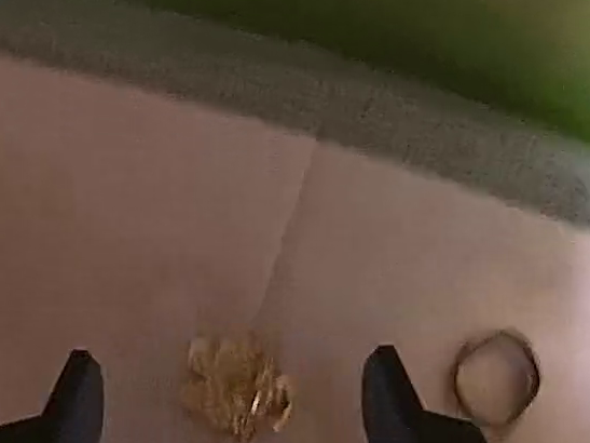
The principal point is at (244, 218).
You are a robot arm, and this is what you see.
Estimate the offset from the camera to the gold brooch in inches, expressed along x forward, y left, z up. 5.5, 0.0, -1.6
